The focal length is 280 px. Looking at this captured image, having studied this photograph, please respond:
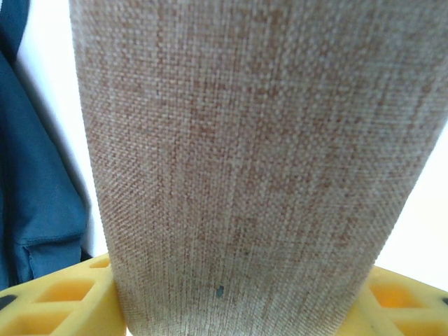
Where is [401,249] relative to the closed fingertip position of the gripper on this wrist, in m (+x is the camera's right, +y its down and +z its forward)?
(0.092, 0.009, 0.046)

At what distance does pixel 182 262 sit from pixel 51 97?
20.8cm

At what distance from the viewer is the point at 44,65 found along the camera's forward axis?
0.662ft

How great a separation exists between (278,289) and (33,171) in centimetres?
23.3

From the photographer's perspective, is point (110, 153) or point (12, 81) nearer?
point (110, 153)

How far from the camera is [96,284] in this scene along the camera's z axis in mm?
69

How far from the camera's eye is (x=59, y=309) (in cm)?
5.9

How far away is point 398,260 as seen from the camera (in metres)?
0.143

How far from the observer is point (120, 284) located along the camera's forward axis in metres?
0.068

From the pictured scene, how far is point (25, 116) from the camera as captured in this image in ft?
0.686

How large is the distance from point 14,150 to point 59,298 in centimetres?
19.4

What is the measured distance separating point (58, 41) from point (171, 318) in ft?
0.657

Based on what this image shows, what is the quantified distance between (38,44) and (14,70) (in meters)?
0.038

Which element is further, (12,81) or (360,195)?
(12,81)

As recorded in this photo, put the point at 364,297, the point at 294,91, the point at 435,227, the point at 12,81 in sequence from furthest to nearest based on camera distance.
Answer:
the point at 12,81, the point at 435,227, the point at 364,297, the point at 294,91

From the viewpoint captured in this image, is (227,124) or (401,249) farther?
(401,249)

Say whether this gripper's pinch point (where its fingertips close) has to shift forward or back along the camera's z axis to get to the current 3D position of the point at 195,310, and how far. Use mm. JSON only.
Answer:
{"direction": "back", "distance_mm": 27}

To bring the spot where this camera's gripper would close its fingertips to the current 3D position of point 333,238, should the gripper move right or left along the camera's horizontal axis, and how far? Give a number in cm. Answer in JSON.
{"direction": "right", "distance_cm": 2.0}

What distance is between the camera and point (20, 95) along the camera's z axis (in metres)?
0.207

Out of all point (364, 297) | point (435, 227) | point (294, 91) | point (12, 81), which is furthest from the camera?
point (12, 81)

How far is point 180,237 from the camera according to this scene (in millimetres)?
58

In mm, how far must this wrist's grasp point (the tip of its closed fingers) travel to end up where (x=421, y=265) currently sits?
111

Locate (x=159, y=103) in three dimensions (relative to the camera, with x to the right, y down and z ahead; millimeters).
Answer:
(-11, -11, 47)

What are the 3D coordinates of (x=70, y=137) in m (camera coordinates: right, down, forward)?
(-0.120, -0.024, 0.217)

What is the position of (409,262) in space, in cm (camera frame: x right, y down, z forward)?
(9.8, 5.0, 14.1)

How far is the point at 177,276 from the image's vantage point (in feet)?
0.205
